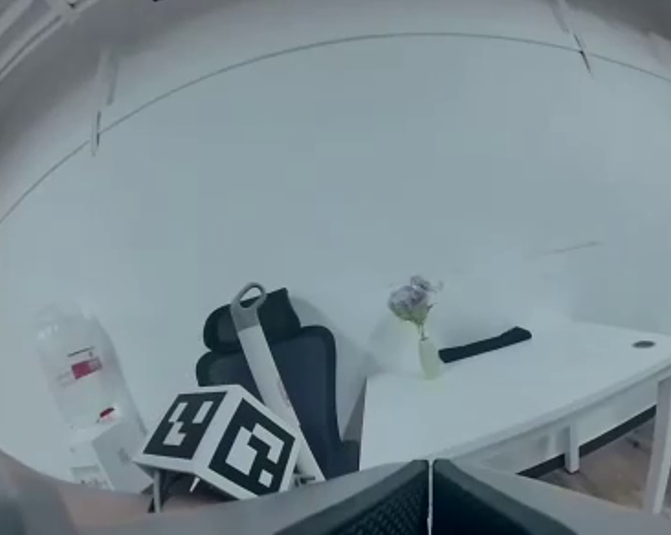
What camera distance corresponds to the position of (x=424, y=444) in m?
0.41

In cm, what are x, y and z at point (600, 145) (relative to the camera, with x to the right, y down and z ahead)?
(117.2, -68.2, 92.6)

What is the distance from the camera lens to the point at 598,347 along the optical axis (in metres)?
0.52

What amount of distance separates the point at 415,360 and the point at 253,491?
912mm

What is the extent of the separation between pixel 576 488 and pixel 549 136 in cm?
161.8

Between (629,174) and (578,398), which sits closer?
(578,398)

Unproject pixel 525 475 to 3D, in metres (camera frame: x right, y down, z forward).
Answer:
(0.804, 0.937, 0.818)

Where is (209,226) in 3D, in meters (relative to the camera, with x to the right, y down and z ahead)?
(-0.476, -0.163, 1.109)

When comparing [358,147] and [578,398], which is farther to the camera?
[358,147]

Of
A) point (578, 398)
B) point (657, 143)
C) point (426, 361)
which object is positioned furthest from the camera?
point (657, 143)

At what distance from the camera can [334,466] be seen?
50.5 centimetres

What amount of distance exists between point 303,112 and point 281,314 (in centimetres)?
76.4

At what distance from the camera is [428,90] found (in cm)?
105.0

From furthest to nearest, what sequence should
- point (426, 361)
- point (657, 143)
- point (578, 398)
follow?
point (657, 143) > point (426, 361) > point (578, 398)

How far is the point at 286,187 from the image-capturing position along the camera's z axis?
3.539ft

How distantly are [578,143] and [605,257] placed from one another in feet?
1.82

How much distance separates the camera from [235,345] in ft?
3.16

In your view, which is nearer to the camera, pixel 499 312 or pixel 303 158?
pixel 499 312

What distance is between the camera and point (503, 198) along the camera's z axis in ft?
3.17

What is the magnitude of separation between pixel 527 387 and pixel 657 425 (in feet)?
1.60

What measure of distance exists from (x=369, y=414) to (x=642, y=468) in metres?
1.34

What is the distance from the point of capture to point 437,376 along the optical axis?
73.3cm

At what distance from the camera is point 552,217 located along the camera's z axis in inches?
36.62
